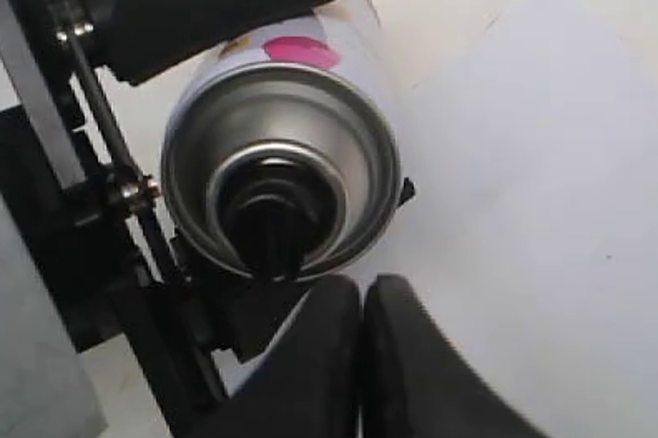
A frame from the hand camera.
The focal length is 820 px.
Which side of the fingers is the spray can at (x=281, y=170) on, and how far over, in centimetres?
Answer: left by 1.7 centimetres
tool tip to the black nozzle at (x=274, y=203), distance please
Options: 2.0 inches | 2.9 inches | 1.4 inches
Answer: 2.9 inches
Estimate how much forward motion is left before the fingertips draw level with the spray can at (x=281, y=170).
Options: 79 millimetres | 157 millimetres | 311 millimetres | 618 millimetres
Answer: 79 millimetres
